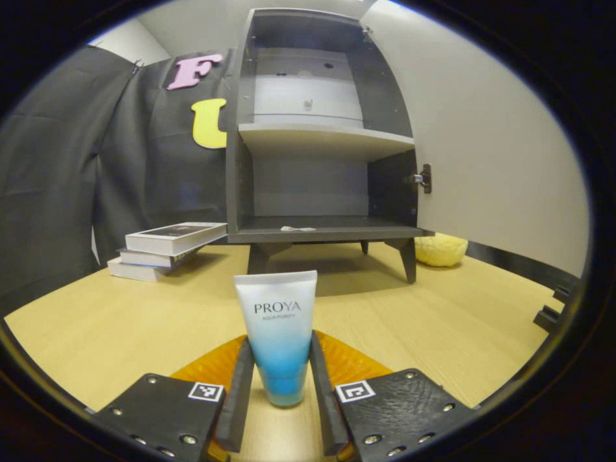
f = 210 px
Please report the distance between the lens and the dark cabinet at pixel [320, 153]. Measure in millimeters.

507 mm

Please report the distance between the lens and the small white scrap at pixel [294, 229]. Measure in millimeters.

366 mm

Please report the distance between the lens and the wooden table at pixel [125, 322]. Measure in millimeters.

213 mm

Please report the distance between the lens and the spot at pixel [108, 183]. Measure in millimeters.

644 mm

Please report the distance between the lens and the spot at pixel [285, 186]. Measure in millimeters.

610 mm

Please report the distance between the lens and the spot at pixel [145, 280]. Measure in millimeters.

389 mm

